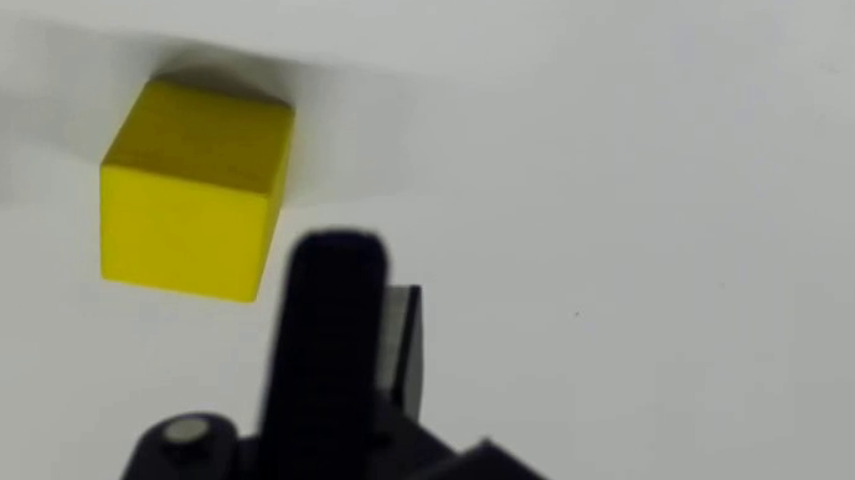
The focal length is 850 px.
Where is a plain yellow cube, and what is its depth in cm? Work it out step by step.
Location: (195, 161)
Edges: (173, 289), (208, 91)
Size in the image = √((208 - 173)² + (289 - 91)²) = 201 px
Physical size ≈ 6.7 cm
Depth = focal length · physical size / size in the image = 850 · 6.7 / 201 = 28.3 cm
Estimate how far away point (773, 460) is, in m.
0.438
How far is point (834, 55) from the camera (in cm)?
28.5
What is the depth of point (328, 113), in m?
0.297
